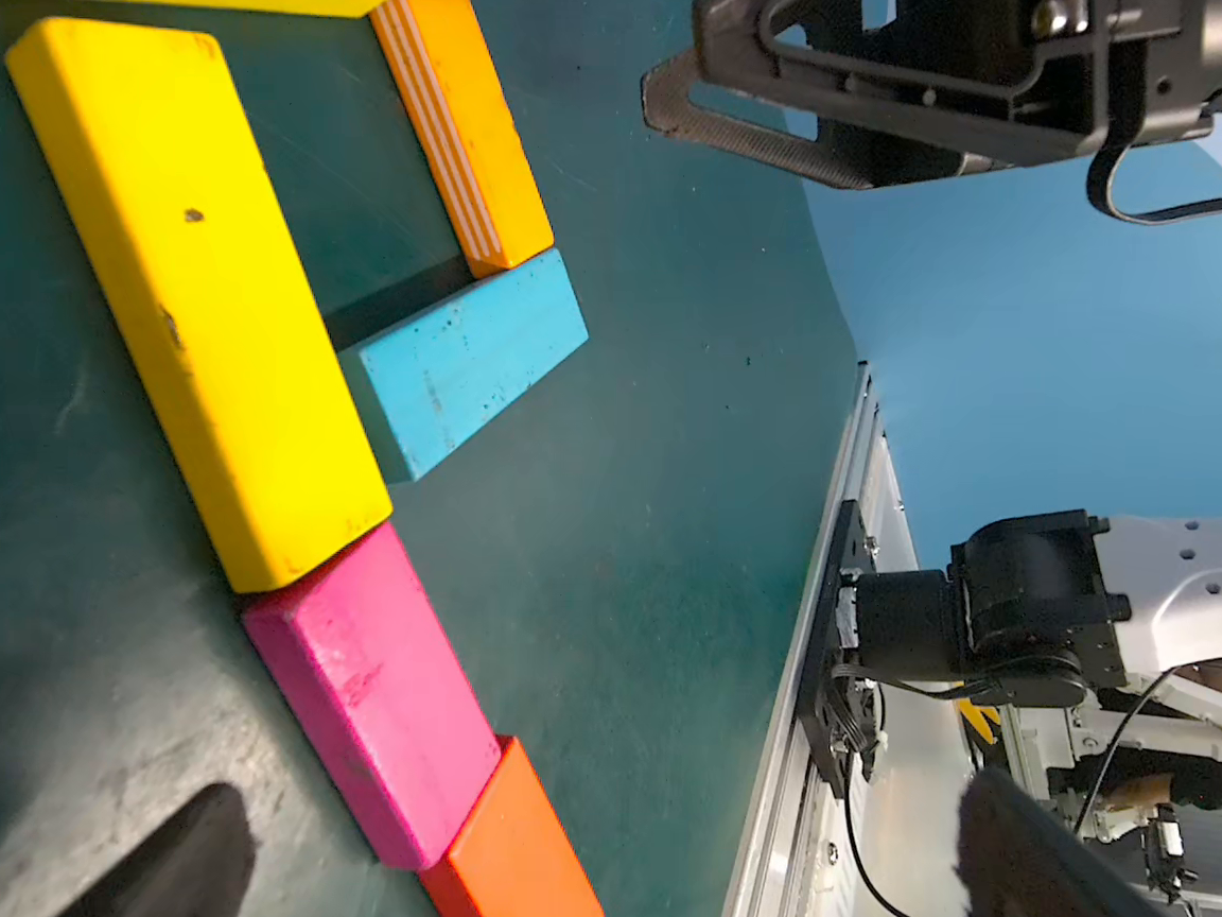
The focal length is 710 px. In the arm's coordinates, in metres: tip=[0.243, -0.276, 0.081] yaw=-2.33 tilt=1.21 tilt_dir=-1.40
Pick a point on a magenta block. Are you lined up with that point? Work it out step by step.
Magenta block: pixel (351, 640)
Spot straight below the gripper: (278, 747)
Error right in the image ~ 0.003 m
Error up in the image ~ 0.017 m
Image right, in the arm's axes = (cos(yaw), sin(yaw)) = (cos(-2.33), sin(-2.33)) = (-0.688, -0.725)
Image up, in the arm's axes = (-sin(yaw), cos(yaw)) = (0.725, -0.688)
Move = error right * image right + error up * image up = 0.003 * (-0.688, -0.725) + 0.017 * (0.725, -0.688) = (0.010, -0.014) m
Goal = tip + move = (0.243, -0.276) + (0.010, -0.014) = (0.253, -0.290) m
Distance to move = sqrt(0.010**2 + (-0.014)**2) = 0.017 m
Lined up (within 0.02 m)? 0.017 < 0.02, so yes
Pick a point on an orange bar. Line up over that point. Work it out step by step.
Orange bar: pixel (429, 30)
Spot straight below the gripper: (278, 747)
Error right in the image ~ 0.001 m
Error up in the image ~ 0.150 m
Image right, in the arm's axes = (cos(yaw), sin(yaw)) = (cos(-2.33), sin(-2.33)) = (-0.688, -0.725)
Image up, in the arm's axes = (-sin(yaw), cos(yaw)) = (0.725, -0.688)
Move = error right * image right + error up * image up = 0.001 * (-0.688, -0.725) + 0.150 * (0.725, -0.688) = (0.108, -0.104) m
Goal = tip + move = (0.243, -0.276) + (0.108, -0.104) = (0.351, -0.380) m
Distance to move = sqrt(0.108**2 + (-0.104)**2) = 0.150 m
Lined up before moving (within 0.02 m)? 0.150 >= 0.02, so no
